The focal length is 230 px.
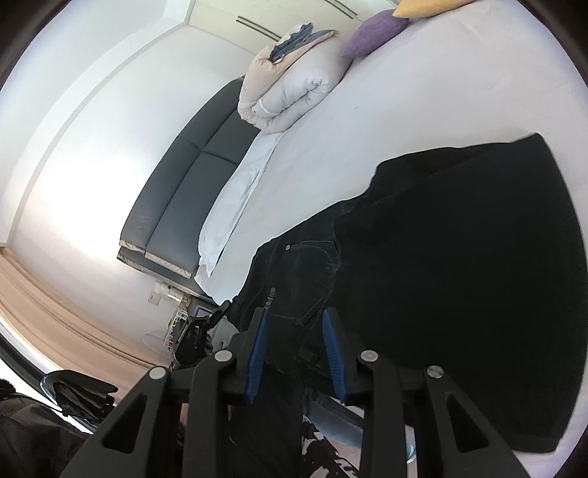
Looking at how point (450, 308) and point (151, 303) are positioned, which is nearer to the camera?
point (450, 308)

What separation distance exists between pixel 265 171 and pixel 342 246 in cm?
99.2

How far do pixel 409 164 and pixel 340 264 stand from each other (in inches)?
5.27

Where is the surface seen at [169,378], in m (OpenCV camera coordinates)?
(-0.048, 0.048, 0.068)

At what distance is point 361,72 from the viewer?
0.638m

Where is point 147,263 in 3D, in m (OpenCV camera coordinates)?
(-0.970, 0.061, 1.275)

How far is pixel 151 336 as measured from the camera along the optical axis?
134.7cm

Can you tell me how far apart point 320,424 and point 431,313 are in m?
0.359

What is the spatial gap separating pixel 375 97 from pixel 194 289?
1398mm

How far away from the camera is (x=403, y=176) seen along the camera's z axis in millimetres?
202

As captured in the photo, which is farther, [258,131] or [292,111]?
[258,131]

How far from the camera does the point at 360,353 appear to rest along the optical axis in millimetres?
85

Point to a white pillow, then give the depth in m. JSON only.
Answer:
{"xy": [235, 199], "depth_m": 1.220}

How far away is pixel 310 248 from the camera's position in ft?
1.051

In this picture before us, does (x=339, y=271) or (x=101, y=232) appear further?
(x=101, y=232)

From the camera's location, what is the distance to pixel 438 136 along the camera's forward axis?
0.220 meters

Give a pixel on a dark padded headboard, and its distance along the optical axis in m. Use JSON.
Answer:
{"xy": [184, 191], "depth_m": 1.420}

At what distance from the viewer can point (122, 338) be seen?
121.3 cm

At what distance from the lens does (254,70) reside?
818mm
